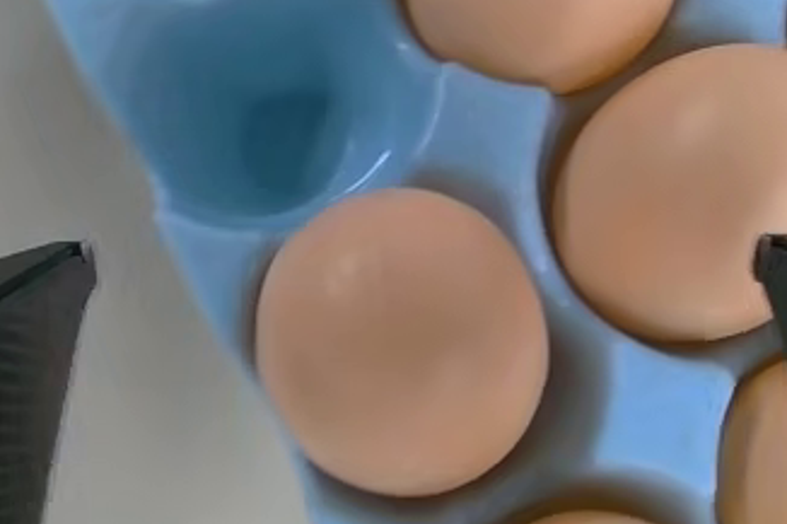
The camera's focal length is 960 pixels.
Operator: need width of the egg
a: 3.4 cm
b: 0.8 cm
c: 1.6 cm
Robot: a
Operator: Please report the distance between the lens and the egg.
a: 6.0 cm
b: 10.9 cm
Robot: b
